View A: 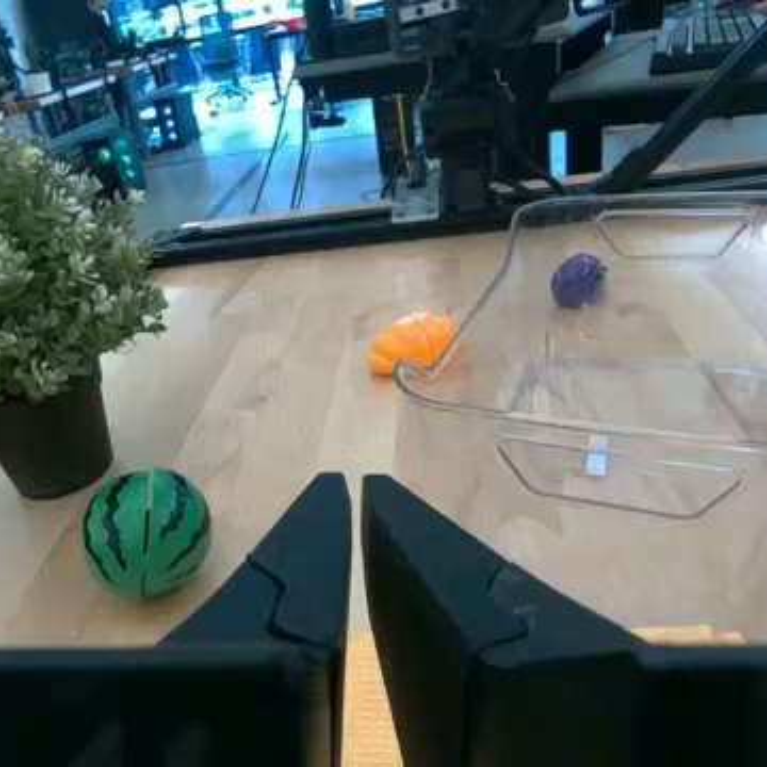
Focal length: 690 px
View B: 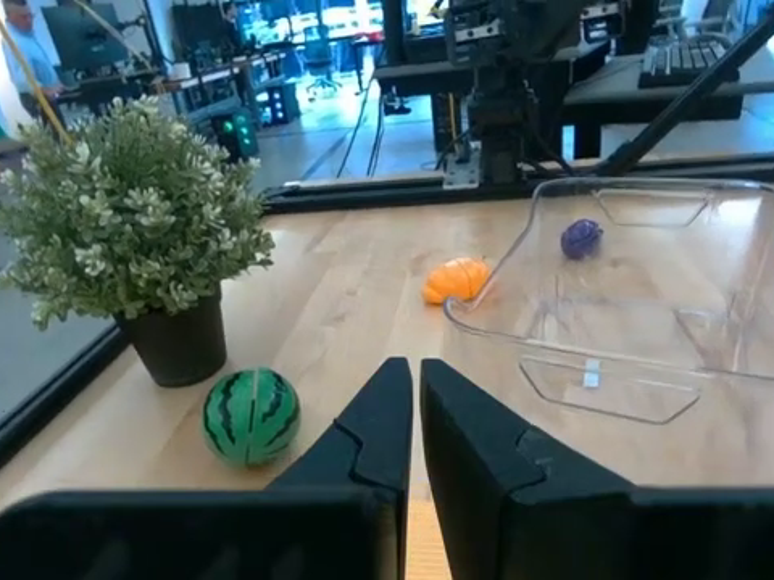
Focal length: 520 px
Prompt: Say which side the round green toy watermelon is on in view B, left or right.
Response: Left

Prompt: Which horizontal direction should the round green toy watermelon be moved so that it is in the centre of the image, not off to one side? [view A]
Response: Right

